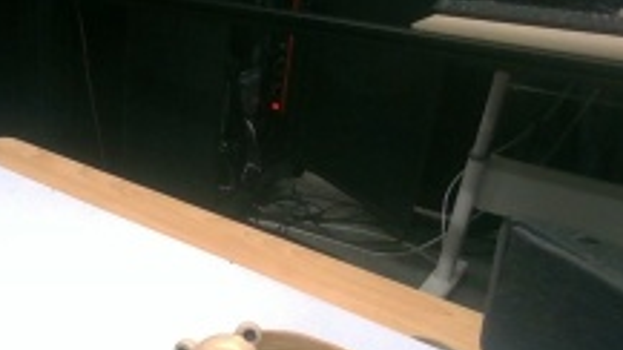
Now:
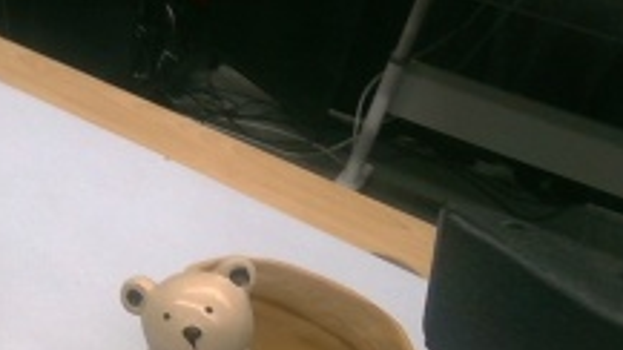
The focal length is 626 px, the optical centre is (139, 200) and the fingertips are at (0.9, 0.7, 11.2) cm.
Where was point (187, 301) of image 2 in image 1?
out of view
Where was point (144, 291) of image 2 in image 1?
[188, 348]
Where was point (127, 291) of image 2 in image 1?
[178, 349]
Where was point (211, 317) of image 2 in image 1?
out of view
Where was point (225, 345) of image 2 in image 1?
out of view
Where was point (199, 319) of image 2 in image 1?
out of view
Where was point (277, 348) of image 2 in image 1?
out of view
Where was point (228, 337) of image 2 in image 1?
out of view
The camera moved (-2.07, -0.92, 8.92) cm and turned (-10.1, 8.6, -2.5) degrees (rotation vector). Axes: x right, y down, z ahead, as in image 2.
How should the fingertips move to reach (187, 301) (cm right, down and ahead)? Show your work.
Match in image 1: out of view, so can't triangulate
Depth: about 15.2 cm
Right of the camera = (x - centre x) * depth / focal length = (187 - 139) * 15.2 / 626 = 1.2 cm
Down from the camera = (y - centre y) * depth / focal length = (301 - 200) * 15.2 / 626 = 2.5 cm
From the fingertips = (right, down, depth) - fingertips = (1.2, 2.5, 15.2) - (0.9, 0.7, 11.2) = (0.3, 1.8, 4.0) cm
Between the fingers? no
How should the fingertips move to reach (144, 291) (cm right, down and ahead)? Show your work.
Match in image 1: (188, 348)
Lens distortion: small
Corrected for the turn = (188, 348) rotated by (10.1, -8.6, 2.5) degrees = (90, 235)
Parallax in y = 235 - 291 = -56 px
Pixels from centre = 235 - 200 = 35 px
Depth = (focal length * move down - pixels from centre * move ahead) / parallax = (626 * (-0.92) - 35 * 8.92) / (-56) = (-575.92 - 312.2) / (-56) = -888.12 / (-56) = 15.9 cm
Right of the camera = (x - centre x) * depth / focal length = (144 - 139) * 15.9 / 626 = 0.1 cm
Down from the camera = (y - centre y) * depth / focal length = (291 - 200) * 15.9 / 626 = 2.3 cm
From the fingertips = (right, down, depth) - fingertips = (0.1, 2.3, 15.9) - (0.9, 0.7, 11.2) = (-0.8, 1.6, 4.7) cm
Between the fingers? no
